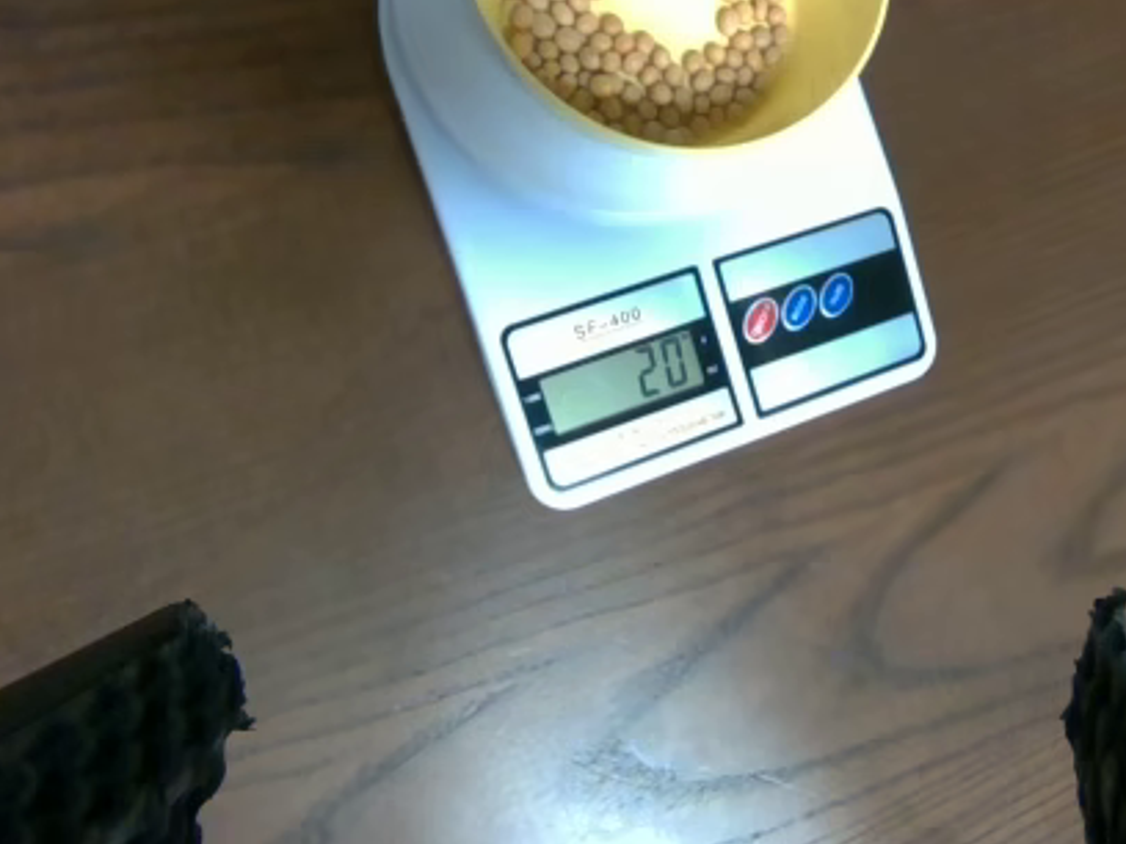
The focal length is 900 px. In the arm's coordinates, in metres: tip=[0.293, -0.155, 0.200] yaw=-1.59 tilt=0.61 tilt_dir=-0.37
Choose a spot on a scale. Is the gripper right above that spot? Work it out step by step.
Scale: at (694, 321)
Spot straight below the gripper: (507, 524)
Error right in the image ≈ 0.057 m
Error up in the image ≈ 0.067 m
Image right, in the arm's axes = (cos(yaw), sin(yaw)) = (cos(-1.59), sin(-1.59)) = (-0.019, -1.000)
Image up, in the arm's axes = (-sin(yaw), cos(yaw)) = (1.000, -0.019)
Move = error right × image right + error up × image up = 0.057 × (-0.019, -1.000) + 0.067 × (1.000, -0.019) = (0.066, -0.058) m
Target = tip + move = (0.293, -0.155) + (0.066, -0.058) = (0.359, -0.213) m
Length of the move = √(0.066² + (-0.058)²) = 0.088 m
Lined up (within 0.02 m)? 0.088 ≥ 0.02, so no
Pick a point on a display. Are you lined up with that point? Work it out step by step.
Display: at (633, 379)
Spot straight below the gripper: (507, 524)
Error right in the image ≈ 0.037 m
Error up in the image ≈ 0.048 m
Image right, in the arm's axes = (cos(yaw), sin(yaw)) = (cos(-1.59), sin(-1.59)) = (-0.019, -1.000)
Image up, in the arm's axes = (-sin(yaw), cos(yaw)) = (1.000, -0.019)
Move = error right × image right + error up × image up = 0.037 × (-0.019, -1.000) + 0.048 × (1.000, -0.019) = (0.047, -0.038) m
Target = tip + move = (0.293, -0.155) + (0.047, -0.038) = (0.340, -0.193) m
Length of the move = √(0.047² + (-0.038)²) = 0.060 m
Lined up (within 0.02 m)? 0.060 ≥ 0.02, so no
